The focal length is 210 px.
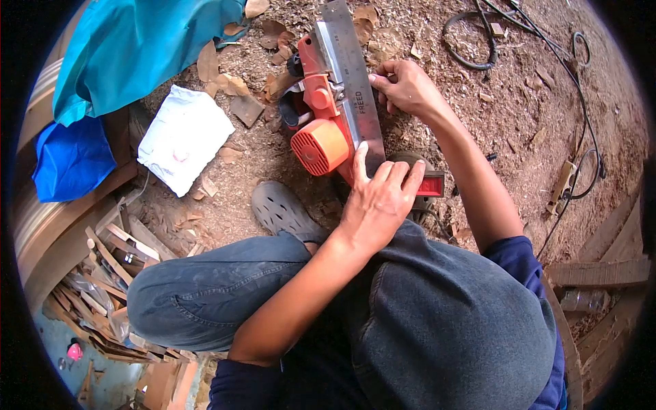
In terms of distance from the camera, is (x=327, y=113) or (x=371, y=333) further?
(x=327, y=113)

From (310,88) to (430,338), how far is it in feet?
0.978

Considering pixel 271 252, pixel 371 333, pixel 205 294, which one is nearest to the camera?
pixel 371 333

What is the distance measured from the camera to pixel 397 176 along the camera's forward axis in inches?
10.39

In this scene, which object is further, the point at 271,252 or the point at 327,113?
the point at 271,252

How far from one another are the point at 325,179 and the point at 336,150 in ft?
0.544

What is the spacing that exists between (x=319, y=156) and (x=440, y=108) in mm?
180

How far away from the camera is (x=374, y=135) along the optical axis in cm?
28.6

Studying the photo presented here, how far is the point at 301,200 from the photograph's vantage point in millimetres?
489

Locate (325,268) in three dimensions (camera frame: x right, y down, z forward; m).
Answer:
(-0.013, 0.078, 0.253)

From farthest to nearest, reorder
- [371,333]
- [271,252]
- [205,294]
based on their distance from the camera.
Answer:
[271,252] > [205,294] > [371,333]

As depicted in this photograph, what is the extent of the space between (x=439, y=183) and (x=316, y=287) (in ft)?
0.744

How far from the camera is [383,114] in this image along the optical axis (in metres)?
0.341

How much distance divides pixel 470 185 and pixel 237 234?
2.001ft

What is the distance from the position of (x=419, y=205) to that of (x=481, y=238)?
0.480ft

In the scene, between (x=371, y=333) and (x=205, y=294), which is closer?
(x=371, y=333)

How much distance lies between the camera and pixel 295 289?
25.1 cm

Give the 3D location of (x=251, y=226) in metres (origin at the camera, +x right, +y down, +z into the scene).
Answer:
(-0.240, 0.061, 0.566)

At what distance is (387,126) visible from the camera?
35.8cm

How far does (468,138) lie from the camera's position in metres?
0.236

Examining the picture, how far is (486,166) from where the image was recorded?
23.6 centimetres

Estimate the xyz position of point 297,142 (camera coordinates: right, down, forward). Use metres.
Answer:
(-0.053, -0.086, 0.278)

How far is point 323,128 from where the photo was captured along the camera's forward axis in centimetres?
27.0
